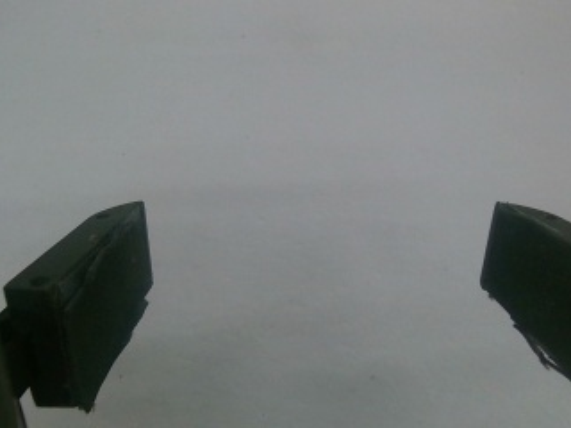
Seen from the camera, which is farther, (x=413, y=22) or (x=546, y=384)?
(x=413, y=22)

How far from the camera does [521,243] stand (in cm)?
8.4

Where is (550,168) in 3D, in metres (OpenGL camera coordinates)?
(0.132, 0.023, -0.194)

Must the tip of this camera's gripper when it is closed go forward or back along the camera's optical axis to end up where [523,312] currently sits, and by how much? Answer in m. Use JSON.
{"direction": "back", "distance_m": 0.028}

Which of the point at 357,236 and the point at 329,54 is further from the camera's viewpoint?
the point at 329,54

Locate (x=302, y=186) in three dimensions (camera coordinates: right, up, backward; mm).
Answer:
(7, 12, -172)

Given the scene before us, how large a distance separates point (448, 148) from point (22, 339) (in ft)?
0.627

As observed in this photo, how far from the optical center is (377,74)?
9.10 inches

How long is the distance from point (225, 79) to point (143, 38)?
0.065 meters

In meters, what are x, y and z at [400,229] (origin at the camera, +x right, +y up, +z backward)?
(0.048, -0.006, -0.163)

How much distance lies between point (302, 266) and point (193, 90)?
0.119m

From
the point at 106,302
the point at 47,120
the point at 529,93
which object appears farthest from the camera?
the point at 529,93

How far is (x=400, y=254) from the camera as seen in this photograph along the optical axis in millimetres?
155

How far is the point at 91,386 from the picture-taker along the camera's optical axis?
68mm

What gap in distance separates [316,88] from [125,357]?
16.5 centimetres

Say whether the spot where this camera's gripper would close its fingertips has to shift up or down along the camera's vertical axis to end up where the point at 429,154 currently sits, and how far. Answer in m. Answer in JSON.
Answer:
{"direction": "up", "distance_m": 0.031}

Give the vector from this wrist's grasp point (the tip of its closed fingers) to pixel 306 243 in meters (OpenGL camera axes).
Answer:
(0.001, -0.010, -0.042)

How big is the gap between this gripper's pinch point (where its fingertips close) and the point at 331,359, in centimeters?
4.9

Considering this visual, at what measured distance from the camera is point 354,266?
0.149 metres

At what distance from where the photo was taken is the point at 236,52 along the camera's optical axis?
23.3 cm

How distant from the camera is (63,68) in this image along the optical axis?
210 mm

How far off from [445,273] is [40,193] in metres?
0.167

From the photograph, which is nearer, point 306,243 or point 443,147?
point 306,243

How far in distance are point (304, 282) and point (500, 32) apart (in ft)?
0.829

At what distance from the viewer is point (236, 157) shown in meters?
0.179

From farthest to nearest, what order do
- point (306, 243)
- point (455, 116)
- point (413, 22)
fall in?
point (413, 22) > point (455, 116) > point (306, 243)

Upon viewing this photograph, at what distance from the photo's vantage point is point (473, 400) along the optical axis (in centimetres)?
12.3
